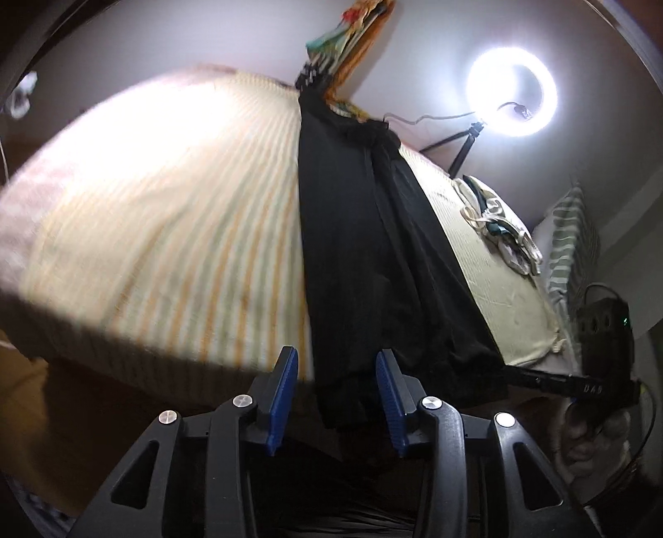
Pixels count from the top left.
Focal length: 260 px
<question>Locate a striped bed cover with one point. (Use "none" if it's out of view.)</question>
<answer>[166, 232]</answer>
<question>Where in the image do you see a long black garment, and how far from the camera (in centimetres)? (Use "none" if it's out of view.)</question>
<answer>[365, 248], 21.2 cm</answer>
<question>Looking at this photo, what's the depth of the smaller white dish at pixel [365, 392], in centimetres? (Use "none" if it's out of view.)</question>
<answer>none</answer>
